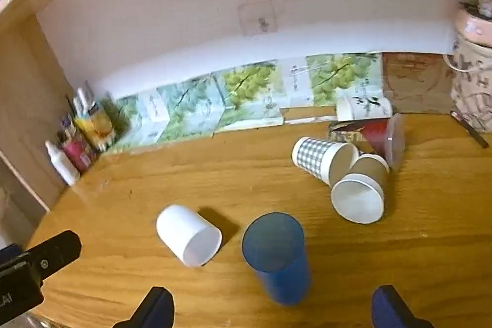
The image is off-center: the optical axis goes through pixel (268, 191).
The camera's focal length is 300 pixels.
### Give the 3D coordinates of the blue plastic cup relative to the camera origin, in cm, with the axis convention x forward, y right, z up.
(29.6, 0.0, -3.3)

